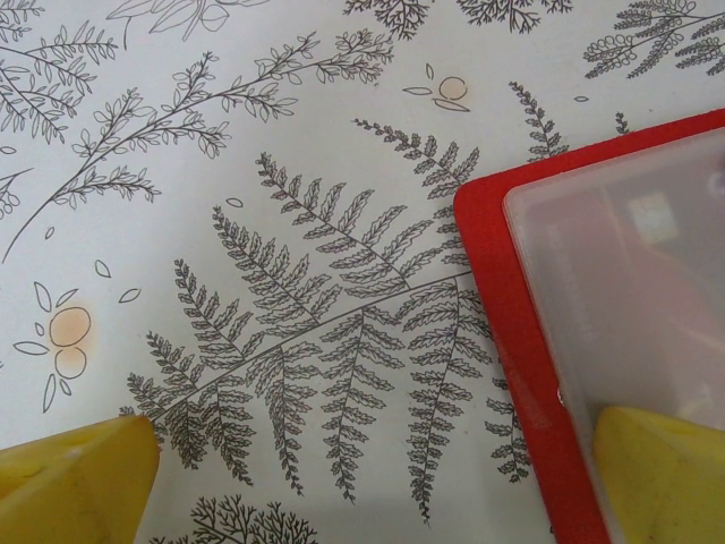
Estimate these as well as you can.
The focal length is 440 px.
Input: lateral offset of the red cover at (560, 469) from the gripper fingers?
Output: In the left-right direction, the red cover at (560, 469) is displaced from the claw by 0.041 m to the right.
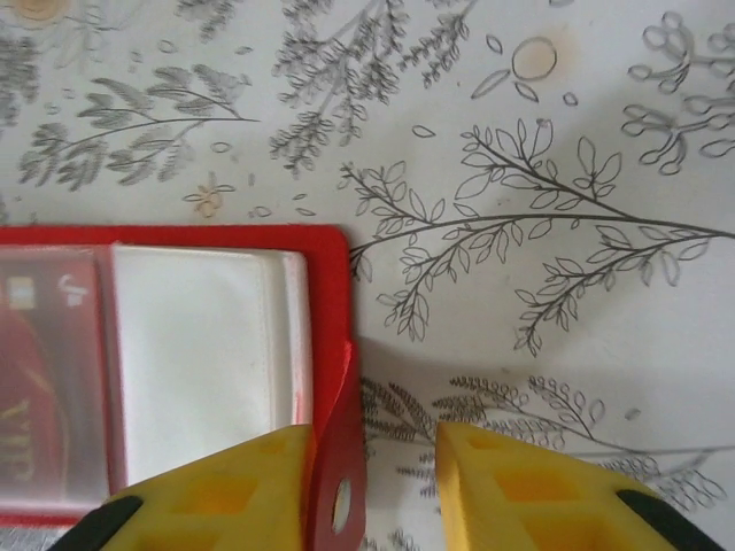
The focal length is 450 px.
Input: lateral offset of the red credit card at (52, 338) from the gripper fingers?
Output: In the left-right direction, the red credit card at (52, 338) is displaced from the claw by 0.108 m to the left.
